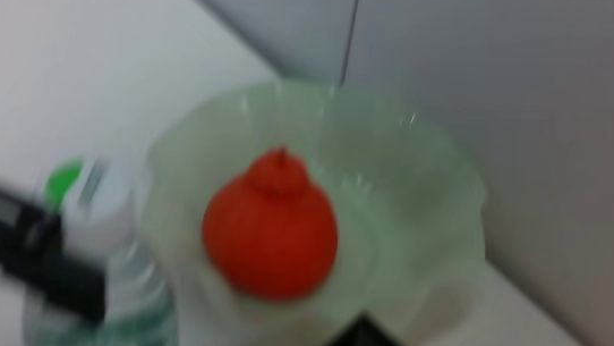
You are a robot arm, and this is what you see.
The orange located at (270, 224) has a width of 8 centimetres.
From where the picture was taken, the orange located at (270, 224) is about 40 centimetres away.
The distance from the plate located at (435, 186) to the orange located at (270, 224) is 13 centimetres.
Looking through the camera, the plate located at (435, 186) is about 48 centimetres away.
